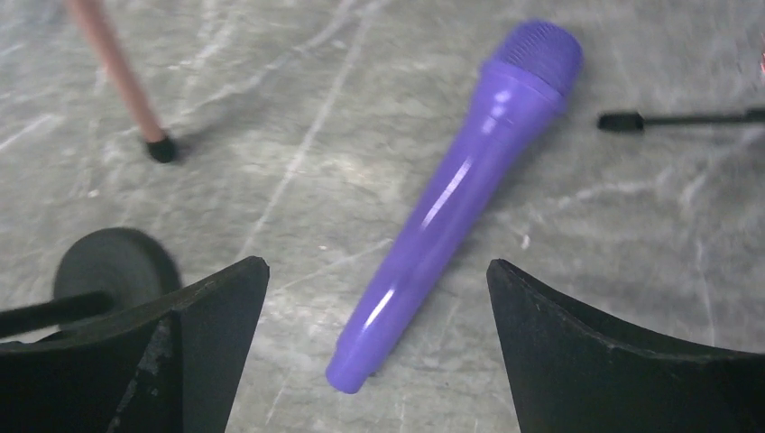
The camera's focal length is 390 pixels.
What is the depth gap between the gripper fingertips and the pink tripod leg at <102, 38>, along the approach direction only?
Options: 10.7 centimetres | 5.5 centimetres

10.7 centimetres

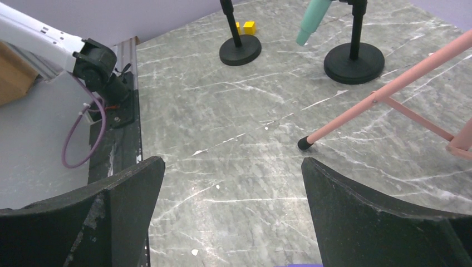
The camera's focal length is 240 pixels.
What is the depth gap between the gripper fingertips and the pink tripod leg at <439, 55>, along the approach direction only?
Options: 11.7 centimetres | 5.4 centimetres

11.7 centimetres

